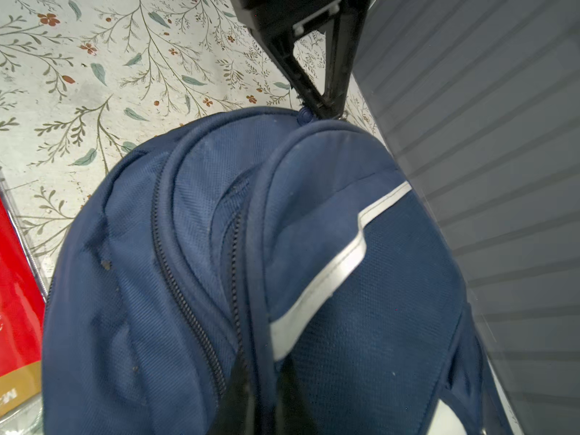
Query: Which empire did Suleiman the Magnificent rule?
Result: The Ottoman Empire
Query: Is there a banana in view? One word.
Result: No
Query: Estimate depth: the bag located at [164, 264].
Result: 4.1 in
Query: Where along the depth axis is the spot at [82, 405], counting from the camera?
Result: 4.1 in
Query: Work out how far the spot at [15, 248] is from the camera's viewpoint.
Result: 6.2 in
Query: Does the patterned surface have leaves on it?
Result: Yes, it has a print of leafy stems and small flowers.
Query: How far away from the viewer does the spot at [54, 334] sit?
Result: 4.5 in
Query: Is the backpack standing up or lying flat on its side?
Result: It looks like it's standing up.
